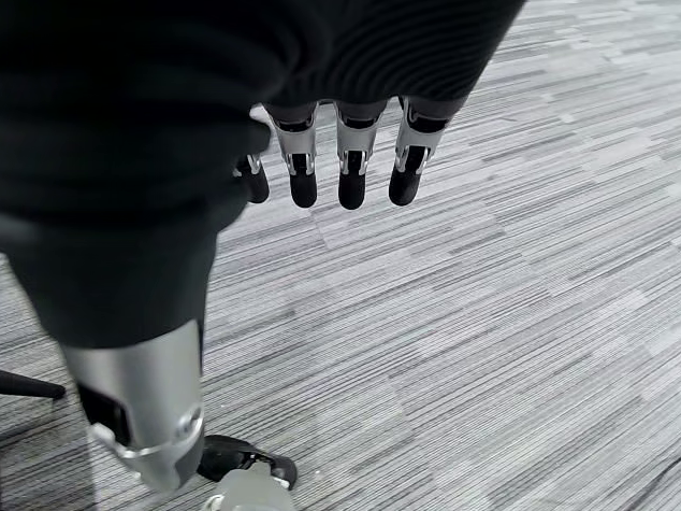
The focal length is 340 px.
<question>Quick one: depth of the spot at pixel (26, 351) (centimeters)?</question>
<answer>About 59.1 cm</answer>
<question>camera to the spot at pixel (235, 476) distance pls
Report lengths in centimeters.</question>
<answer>About 46.3 cm</answer>
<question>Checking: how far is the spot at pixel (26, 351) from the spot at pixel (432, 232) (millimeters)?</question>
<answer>About 868 mm</answer>
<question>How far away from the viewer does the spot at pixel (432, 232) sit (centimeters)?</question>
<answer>About 83.8 cm</answer>
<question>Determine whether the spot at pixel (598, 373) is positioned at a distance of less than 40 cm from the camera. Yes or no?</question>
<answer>No</answer>
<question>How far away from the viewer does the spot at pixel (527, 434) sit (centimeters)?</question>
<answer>About 64.4 cm</answer>
